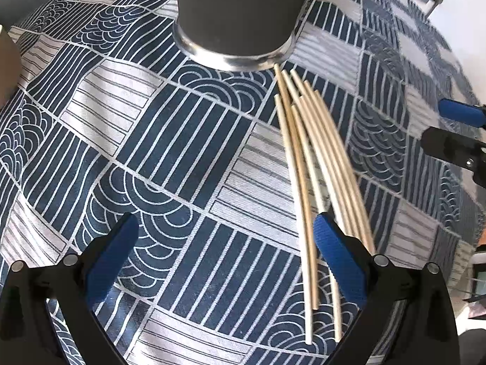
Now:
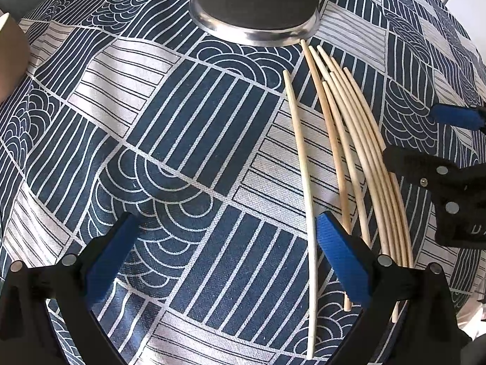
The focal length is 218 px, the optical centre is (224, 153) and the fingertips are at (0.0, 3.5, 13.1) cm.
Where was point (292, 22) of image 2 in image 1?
[268, 48]
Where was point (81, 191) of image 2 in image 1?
[75, 203]
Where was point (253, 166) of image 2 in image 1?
[227, 183]
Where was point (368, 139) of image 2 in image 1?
[334, 157]
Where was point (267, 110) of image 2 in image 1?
[240, 133]
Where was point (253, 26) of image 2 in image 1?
[231, 51]
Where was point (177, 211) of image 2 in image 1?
[162, 222]
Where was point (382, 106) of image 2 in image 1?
[349, 126]
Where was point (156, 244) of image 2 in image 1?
[144, 250]
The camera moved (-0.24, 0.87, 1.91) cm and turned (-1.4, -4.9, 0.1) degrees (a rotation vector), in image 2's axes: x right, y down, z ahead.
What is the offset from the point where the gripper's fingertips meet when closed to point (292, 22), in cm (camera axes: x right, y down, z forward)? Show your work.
Match in image 1: (268, 48)
Lens distortion: too large to triangulate
Depth: about 13.7 cm
Right of the camera: about 5.2 cm
Down from the camera: about -9.9 cm
From the fingertips = (right, down, depth) - fingertips = (5.2, -9.9, 13.7) - (0.0, 3.5, 13.1) = (5.2, -13.4, 0.6) cm
Is that point where the fingertips would close? no
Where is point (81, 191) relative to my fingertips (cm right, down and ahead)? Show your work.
Match in image 1: (75, 203)
Lens distortion: too large to triangulate
Depth: about 11.9 cm
Right of the camera: about -9.4 cm
Down from the camera: about 2.5 cm
From the fingertips = (right, down, depth) - fingertips = (-9.4, 2.5, 11.9) - (0.0, 3.5, 13.1) = (-9.4, -1.0, -1.2) cm
Is that point where the fingertips would close? no
